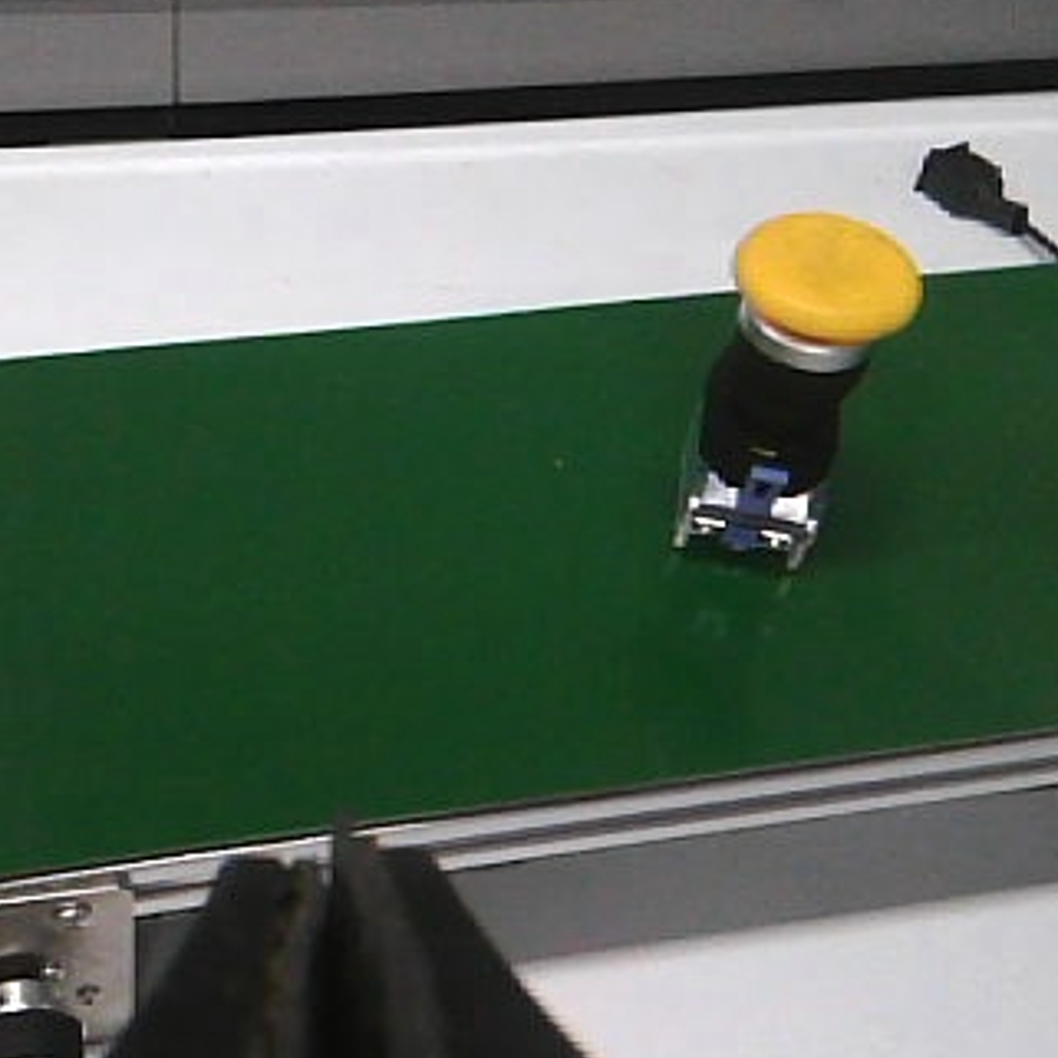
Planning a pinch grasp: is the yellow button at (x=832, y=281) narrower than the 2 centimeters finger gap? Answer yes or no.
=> No
